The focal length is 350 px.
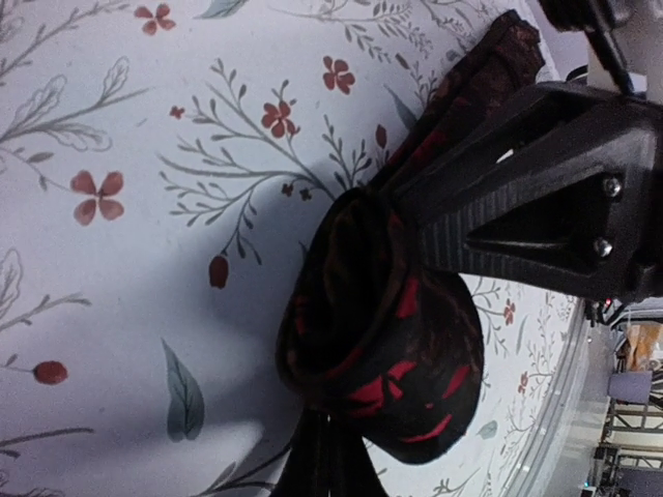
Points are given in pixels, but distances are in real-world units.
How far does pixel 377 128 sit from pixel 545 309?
0.22 m

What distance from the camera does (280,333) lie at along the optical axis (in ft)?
0.32

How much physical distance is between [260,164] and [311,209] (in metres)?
0.02

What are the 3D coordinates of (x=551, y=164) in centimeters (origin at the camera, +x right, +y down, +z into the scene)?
(6.0, -2.1, 8.1)

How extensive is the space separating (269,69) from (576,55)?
2.082 feet

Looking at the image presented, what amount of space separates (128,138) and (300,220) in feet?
0.18

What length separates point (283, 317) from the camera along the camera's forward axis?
9.8cm

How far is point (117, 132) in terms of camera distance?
0.07 meters

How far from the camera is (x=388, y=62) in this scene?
143 millimetres

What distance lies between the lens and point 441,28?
0.18 metres

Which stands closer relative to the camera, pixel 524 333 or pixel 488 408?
pixel 488 408

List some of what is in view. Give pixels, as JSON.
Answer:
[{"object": "half-rolled dark tie", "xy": [377, 343]}]

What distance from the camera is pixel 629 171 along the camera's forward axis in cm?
7.4

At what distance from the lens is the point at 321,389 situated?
0.232 feet

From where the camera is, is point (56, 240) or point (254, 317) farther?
point (254, 317)

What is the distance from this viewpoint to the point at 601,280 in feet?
0.30

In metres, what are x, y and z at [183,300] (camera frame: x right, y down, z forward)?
(-0.035, 0.014, 0.081)

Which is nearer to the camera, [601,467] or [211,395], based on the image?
[211,395]
